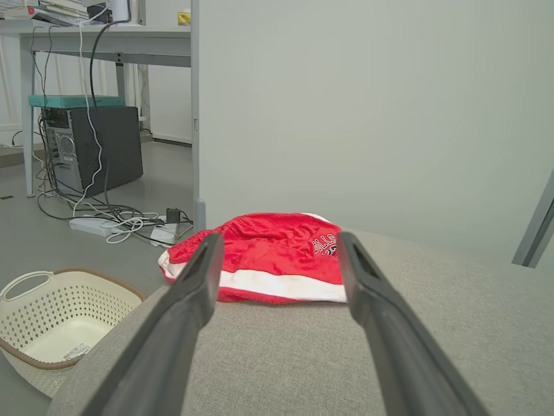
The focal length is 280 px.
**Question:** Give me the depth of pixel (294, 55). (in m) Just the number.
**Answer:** 0.756

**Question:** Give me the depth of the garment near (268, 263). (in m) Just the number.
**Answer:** 0.367

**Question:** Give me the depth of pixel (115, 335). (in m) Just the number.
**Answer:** 0.276

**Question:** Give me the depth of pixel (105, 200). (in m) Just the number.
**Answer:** 1.591

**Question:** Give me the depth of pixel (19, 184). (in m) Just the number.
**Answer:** 1.698

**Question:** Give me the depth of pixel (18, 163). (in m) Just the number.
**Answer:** 2.049

